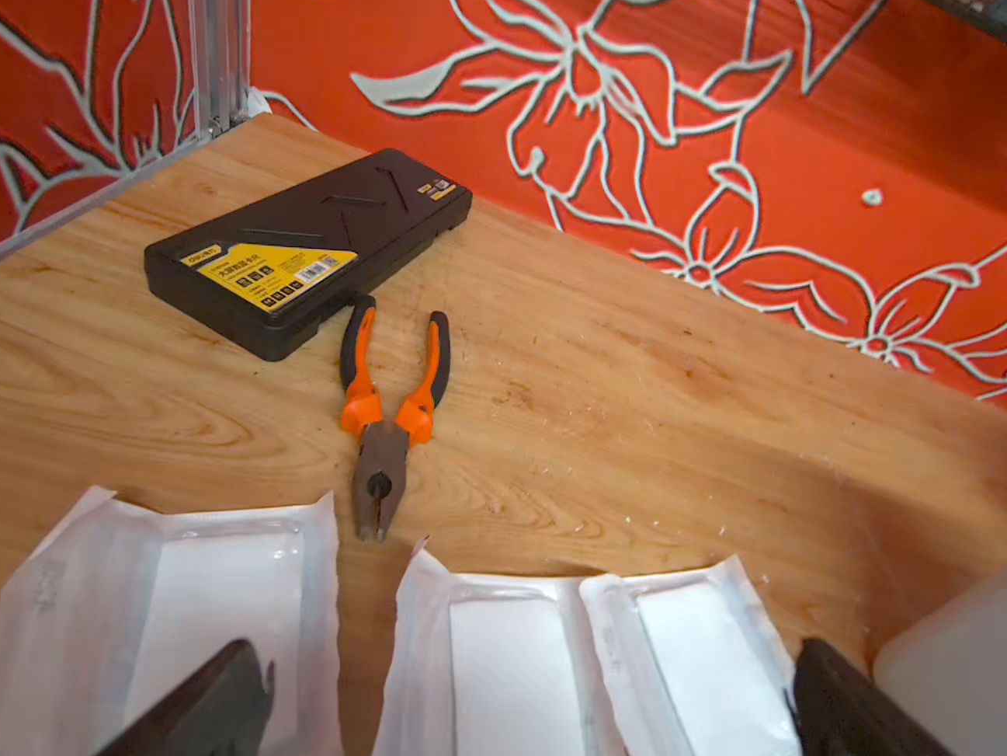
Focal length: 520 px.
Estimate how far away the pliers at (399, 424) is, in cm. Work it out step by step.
Real size ≈ 4.6 cm
Edge pixels: (341, 412), (432, 432)
Apparent size = √((432 − 341)² + (432 − 412)²) = 93 px
Depth = focal length × real size ÷ apparent size = 520 × 4.6 ÷ 93 = 25.7 cm
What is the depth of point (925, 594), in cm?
33.5
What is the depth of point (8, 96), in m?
0.311
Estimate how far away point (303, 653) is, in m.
0.182
